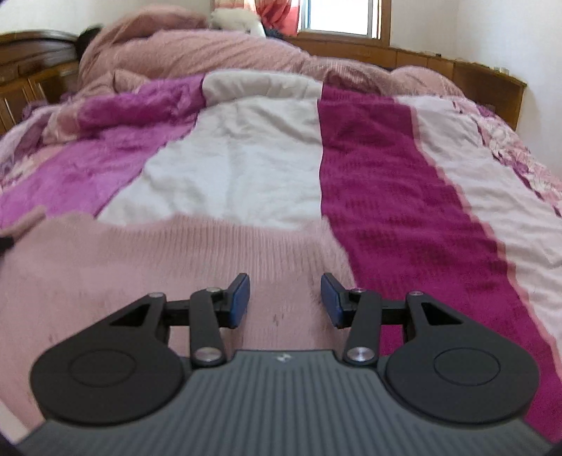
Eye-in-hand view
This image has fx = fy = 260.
**Depth-wise, the point at (86,95) or the wooden headboard located at (456,70): which comes first?**
point at (86,95)

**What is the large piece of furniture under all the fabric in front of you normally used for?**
Sleeping or resting on.

**How far away does the spot located at (147,266) sit from the point where this was shot? I need it in metres.**
0.201

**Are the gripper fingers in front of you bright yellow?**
No, they're black.

**I'd like the distance from the camera to the bunched pink blanket located at (197,52). I need it in metres.**
0.856

**What distance separates the bedspread located at (386,196) from the camera? I need it in metres.**
0.279

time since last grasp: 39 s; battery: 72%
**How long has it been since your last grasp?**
It has been 39 seconds since my last grasp.

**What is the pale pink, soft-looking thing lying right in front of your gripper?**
It is a piece of soft pale pink fabric, perhaps a blanket or a garment.

